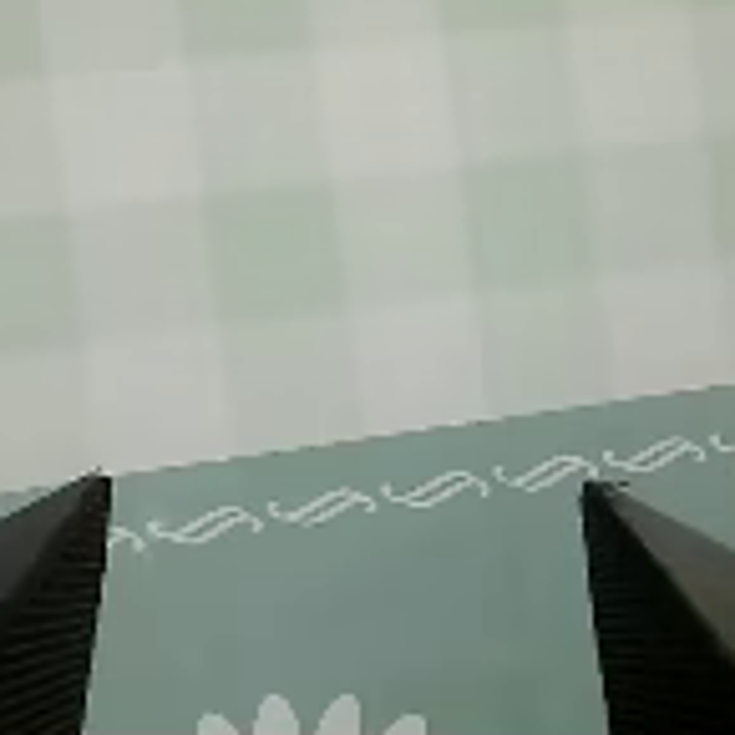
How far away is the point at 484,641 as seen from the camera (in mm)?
373

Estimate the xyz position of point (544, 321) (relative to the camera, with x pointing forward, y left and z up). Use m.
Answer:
(0.372, -0.054, 0.014)

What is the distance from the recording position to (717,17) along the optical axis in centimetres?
37.7

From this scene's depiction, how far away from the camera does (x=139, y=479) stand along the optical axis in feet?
1.170

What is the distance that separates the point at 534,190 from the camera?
0.370 meters

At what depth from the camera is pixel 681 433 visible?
1.246ft

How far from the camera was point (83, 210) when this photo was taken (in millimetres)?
352

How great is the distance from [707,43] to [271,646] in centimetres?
22.8

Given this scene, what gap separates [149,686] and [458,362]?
13.2 cm

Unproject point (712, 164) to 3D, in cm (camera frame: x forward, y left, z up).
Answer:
(37.8, -10.7, 6.3)

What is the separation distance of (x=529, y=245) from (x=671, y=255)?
45 millimetres

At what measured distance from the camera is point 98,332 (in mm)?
354

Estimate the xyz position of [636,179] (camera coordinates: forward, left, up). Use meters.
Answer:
(0.375, -0.083, 0.058)

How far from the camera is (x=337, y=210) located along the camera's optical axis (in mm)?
362

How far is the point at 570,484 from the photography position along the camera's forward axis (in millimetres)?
375

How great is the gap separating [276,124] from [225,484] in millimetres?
108

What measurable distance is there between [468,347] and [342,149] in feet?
0.232

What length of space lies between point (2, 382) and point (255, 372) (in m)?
0.073
